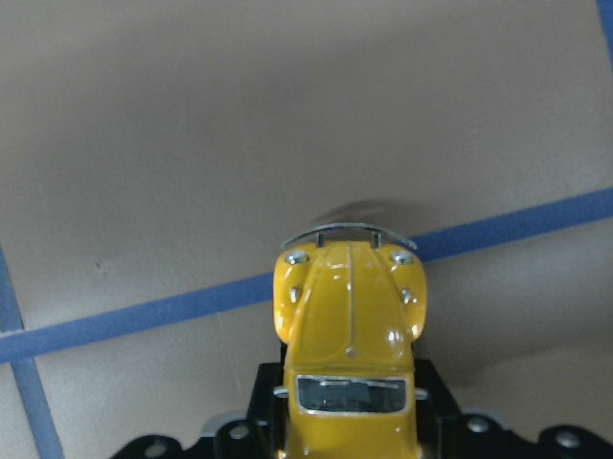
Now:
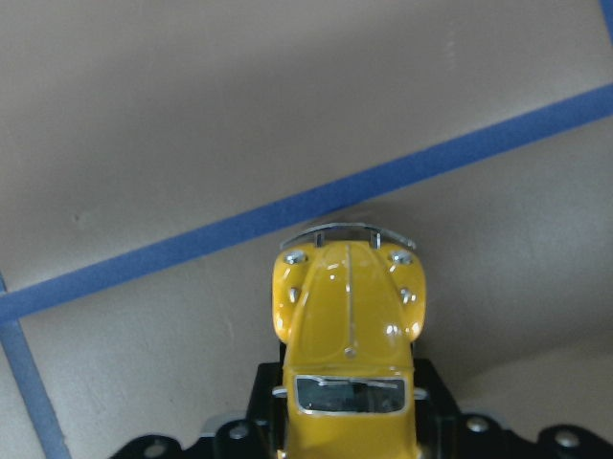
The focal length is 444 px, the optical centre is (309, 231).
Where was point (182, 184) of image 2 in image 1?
[203, 242]
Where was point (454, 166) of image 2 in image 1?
[467, 249]
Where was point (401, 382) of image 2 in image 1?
moved
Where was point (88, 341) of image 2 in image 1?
[100, 385]
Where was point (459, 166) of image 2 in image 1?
[472, 250]
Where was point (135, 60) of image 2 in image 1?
[167, 119]
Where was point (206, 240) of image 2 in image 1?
[221, 298]
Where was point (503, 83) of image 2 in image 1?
[522, 174]
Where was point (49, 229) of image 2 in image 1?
[70, 273]
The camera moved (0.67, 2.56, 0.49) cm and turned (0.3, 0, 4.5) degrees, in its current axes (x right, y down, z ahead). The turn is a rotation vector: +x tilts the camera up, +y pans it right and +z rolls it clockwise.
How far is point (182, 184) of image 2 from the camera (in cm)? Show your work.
Match in image 1: (203, 242)
Lens distortion: small
With the camera's turn undone = (203, 242) rotated by (-0.3, 0, -4.5) degrees = (204, 253)
Disparity in y = 253 - 184 = 69 px
Pixels from centre = 253 - 231 = 22 px
Depth = (focal length · move down - pixels from centre · move ahead) / disparity = (444 · 2.56 - 22 · 0.49) / 69 = (1136.64 - 10.78) / 69 = 1125.86 / 69 = 16.3 cm
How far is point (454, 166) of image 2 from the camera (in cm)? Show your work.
Match in image 1: (467, 249)
Lens distortion: small
With the camera's turn undone = (467, 249) rotated by (-0.3, 0, -4.5) degrees = (468, 239)
Disparity in y = 239 - 166 = 73 px
Pixels from centre = 239 - 231 = 8 px
Depth = (focal length · move down - pixels from centre · move ahead) / disparity = (444 · 2.56 - 8 · 0.49) / 73 = (1136.64 - 3.92) / 73 = 1132.72 / 73 = 15.5 cm
